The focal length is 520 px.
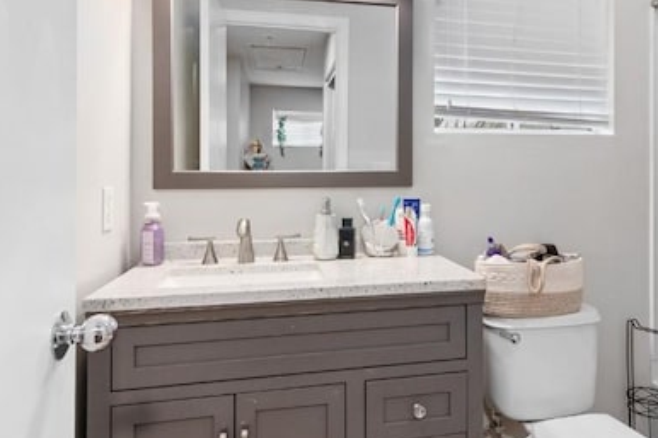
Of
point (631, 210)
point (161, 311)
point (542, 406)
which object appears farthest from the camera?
point (631, 210)

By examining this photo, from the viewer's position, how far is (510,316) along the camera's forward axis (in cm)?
167

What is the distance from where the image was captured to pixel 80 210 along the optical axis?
1.38m

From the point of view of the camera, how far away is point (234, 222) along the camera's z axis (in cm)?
185

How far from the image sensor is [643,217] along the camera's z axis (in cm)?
201

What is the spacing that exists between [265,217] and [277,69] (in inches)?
20.4

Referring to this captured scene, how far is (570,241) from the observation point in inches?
78.3

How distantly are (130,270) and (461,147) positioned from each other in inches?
46.8

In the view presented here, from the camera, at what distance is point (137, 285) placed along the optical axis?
147cm

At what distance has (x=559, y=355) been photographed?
1.67m

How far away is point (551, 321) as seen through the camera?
1658mm

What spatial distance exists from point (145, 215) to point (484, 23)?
1412 millimetres

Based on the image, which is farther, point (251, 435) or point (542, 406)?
point (542, 406)

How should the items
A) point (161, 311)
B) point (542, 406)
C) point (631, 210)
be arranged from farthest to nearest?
1. point (631, 210)
2. point (542, 406)
3. point (161, 311)

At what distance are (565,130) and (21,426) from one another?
76.1 inches

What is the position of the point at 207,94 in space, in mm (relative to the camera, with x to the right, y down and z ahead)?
(-404, -427, 1826)

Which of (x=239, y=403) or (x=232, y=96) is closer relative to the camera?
(x=239, y=403)

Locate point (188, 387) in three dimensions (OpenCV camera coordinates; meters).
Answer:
(-0.32, 0.39, 1.35)

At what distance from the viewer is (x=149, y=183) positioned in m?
1.82

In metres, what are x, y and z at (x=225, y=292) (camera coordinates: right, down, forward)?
(-0.24, 0.17, 1.33)

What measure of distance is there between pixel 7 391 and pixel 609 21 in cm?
222

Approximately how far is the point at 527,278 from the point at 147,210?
1234 millimetres

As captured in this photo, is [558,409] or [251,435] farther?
[558,409]
